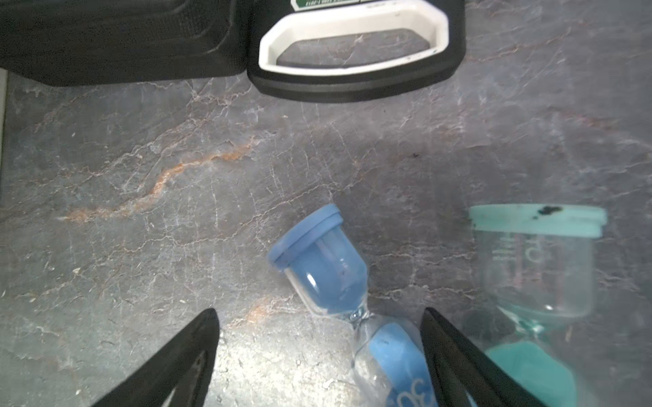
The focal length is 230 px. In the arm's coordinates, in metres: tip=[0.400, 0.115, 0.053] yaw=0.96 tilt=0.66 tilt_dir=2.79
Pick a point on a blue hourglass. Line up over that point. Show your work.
Blue hourglass: at (324, 267)
Going straight down, the gripper lands at: (327, 315)
Gap right in the image: about 0.000 m
Gap up in the image: about 0.021 m
Image right, in the arm's axes = (cos(yaw), sin(yaw)) = (cos(0.96), sin(0.96)) = (0.574, 0.819)
Image up, in the arm's axes = (-sin(yaw), cos(yaw)) = (-0.819, 0.574)
Move = gap right * image right + gap up * image up = 0.000 * (0.574, 0.819) + 0.021 * (-0.819, 0.574) = (-0.017, 0.012) m
Goal = tip + move = (0.400, 0.115) + (-0.017, 0.012) = (0.383, 0.127) m
Distance to move = sqrt((-0.017)^2 + 0.012^2) = 0.021 m
Lined up to begin with (within 0.02 m)? 0.021 >= 0.02, so no
